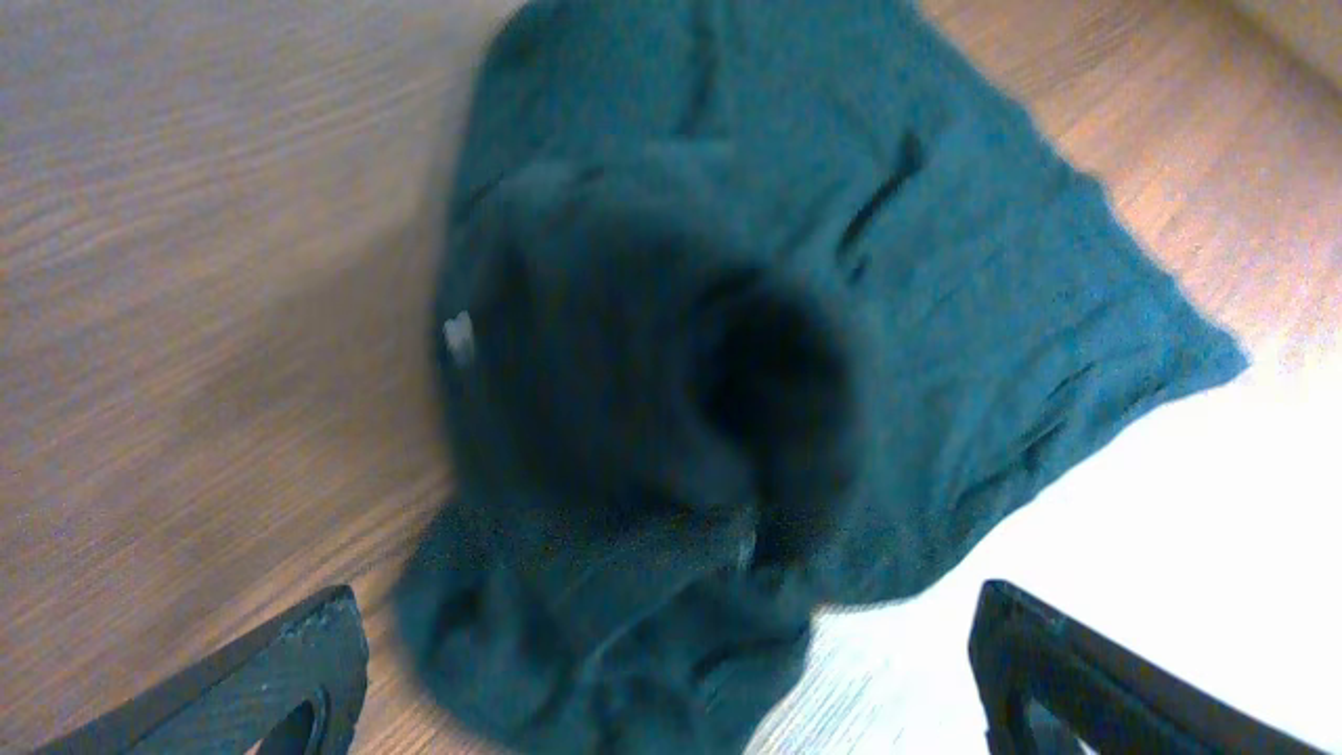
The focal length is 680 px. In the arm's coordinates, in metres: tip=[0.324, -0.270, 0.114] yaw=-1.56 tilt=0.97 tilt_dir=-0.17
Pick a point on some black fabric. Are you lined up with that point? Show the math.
Black fabric: pixel (709, 380)
Where the gripper would land if lowered vertically: (559, 683)
Error right in the image ≈ 0.016 m
Error up in the image ≈ 0.053 m
Image right, in the arm's axes = (cos(yaw), sin(yaw)) = (cos(-1.56), sin(-1.56)) = (0.011, -1.000)
Image up, in the arm's axes = (-sin(yaw), cos(yaw)) = (1.000, 0.011)
Move = error right × image right + error up × image up = 0.016 × (0.011, -1.000) + 0.053 × (1.000, 0.011) = (0.053, -0.015) m
Goal = tip + move = (0.324, -0.270) + (0.053, -0.015) = (0.377, -0.285) m
Length of the move = √(0.053² + (-0.015)²) = 0.055 m
Lined up (within 0.02 m)? 0.055 ≥ 0.02, so no
